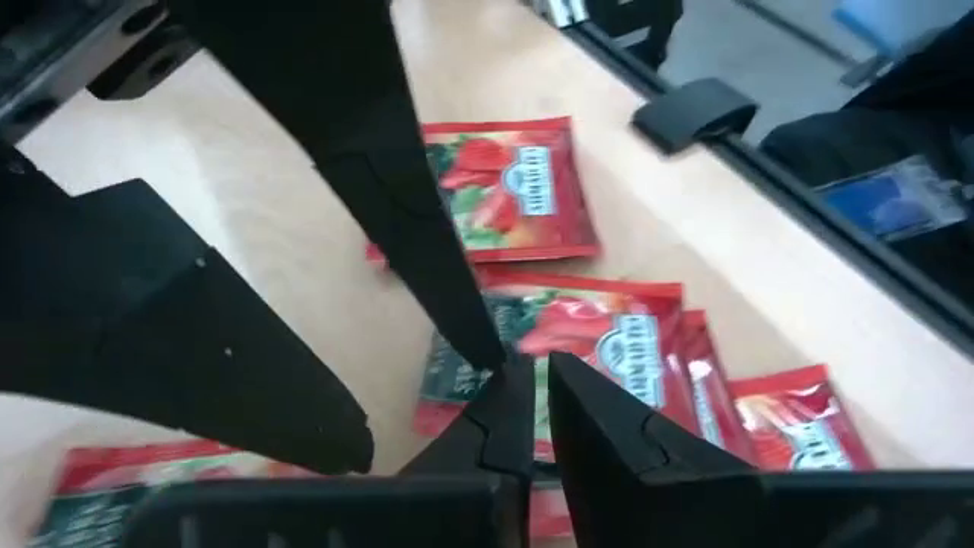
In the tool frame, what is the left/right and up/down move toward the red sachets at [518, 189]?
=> Left: 0.1 centimetres / up: 2.5 centimetres.
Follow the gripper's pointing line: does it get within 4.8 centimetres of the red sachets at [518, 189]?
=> Yes.
